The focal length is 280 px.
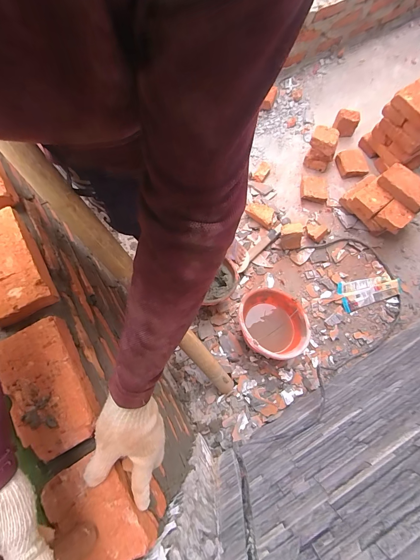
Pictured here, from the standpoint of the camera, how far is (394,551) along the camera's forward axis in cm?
28.8

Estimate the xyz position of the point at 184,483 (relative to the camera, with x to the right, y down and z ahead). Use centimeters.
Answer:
(-5.4, 42.6, 58.6)

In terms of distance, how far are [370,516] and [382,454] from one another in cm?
12.8

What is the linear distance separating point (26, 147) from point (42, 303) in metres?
0.262

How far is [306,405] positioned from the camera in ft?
2.896

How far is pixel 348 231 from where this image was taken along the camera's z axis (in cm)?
122.0

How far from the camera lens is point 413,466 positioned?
0.386 metres

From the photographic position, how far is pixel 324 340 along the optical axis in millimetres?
1076

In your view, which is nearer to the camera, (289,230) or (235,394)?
(235,394)

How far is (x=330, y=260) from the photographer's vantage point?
3.904 ft

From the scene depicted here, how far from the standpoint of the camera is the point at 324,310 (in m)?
1.109

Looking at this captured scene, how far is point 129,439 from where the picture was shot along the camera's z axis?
0.343 meters

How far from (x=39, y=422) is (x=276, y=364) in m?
0.811

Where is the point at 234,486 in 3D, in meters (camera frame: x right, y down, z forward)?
(0.056, 0.477, 0.646)

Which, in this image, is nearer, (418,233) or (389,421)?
(389,421)

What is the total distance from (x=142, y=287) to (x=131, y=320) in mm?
47

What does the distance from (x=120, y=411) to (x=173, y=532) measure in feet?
0.715

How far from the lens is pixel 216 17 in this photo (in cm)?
13.4

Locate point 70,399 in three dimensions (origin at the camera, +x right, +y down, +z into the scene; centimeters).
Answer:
(-20.0, 17.2, 40.2)

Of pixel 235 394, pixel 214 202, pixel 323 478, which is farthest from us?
pixel 235 394

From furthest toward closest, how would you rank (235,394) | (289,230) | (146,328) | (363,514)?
(289,230) → (235,394) → (363,514) → (146,328)

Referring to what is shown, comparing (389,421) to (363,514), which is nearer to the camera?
(363,514)

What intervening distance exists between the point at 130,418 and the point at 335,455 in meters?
0.411
